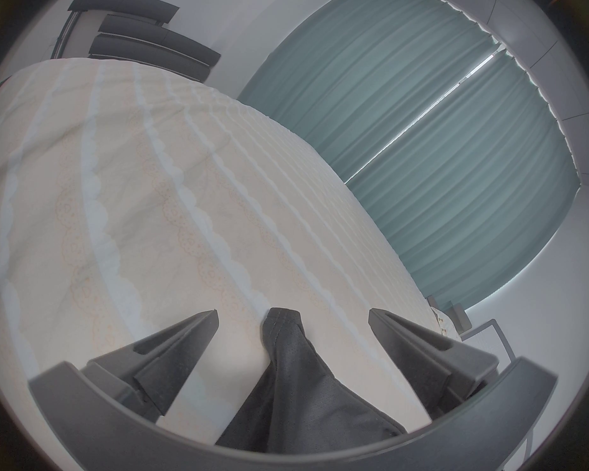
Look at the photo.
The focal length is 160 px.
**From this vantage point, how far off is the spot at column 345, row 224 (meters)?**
That's 0.448 m.

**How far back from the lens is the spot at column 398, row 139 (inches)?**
Its depth is about 40.8 in.

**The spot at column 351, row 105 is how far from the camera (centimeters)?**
It's roughly 112.0 cm from the lens.

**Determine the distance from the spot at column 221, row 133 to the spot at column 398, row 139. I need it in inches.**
Roughly 53.2 in.

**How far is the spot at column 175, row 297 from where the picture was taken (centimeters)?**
Its depth is about 8.5 cm.

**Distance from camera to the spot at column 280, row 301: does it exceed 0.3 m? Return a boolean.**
false

